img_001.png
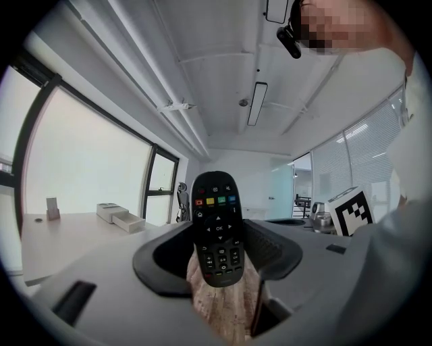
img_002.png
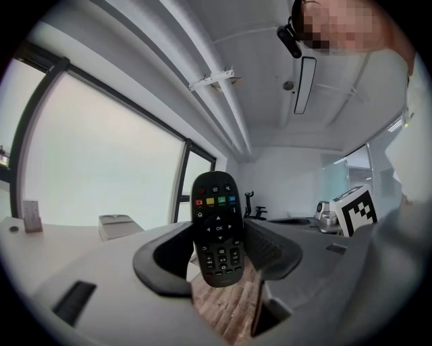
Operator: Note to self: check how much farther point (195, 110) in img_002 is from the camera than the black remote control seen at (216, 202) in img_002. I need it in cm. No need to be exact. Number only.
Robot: 104
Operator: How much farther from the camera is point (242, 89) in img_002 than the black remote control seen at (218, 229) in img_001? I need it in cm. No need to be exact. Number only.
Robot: 175
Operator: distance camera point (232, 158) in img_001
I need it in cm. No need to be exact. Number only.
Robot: 337
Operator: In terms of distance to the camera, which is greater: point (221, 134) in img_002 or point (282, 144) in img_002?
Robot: point (282, 144) in img_002
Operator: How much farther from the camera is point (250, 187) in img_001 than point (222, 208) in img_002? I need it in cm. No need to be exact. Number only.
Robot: 300
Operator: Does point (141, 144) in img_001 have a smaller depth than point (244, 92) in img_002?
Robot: Yes.
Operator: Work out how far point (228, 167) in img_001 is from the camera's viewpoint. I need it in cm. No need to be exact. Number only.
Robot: 332
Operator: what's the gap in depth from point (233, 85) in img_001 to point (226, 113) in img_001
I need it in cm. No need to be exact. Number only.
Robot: 91
